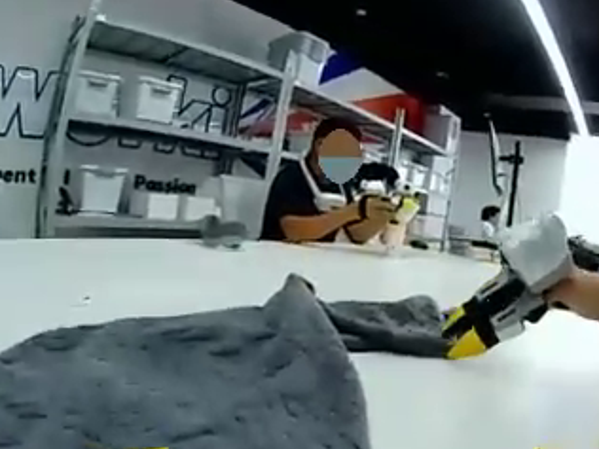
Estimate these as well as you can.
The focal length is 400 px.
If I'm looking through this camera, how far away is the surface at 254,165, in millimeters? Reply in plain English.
3433 millimeters or so.

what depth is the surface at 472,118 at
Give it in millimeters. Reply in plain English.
Somewhere near 5562 millimeters.

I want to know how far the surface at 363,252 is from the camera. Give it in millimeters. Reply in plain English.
I'd estimate 1531 millimeters.

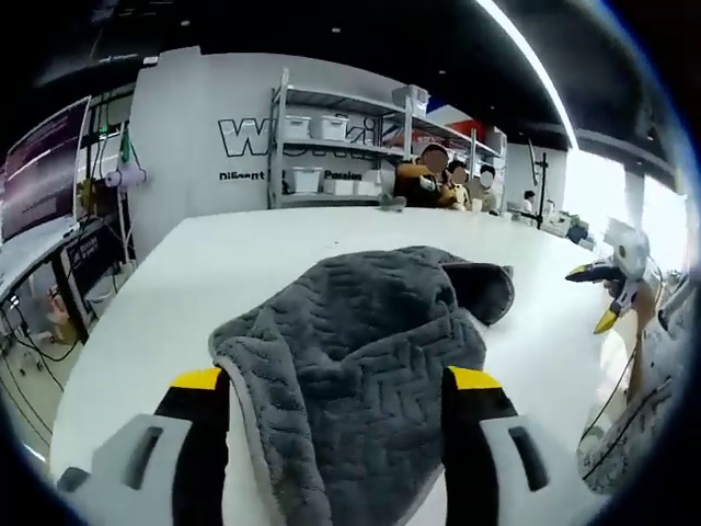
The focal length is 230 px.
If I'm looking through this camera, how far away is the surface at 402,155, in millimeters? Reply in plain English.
2439 millimeters or so.

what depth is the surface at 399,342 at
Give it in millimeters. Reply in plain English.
Somewhere near 200 millimeters.

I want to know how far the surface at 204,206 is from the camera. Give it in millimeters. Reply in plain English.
I'd estimate 2096 millimeters.

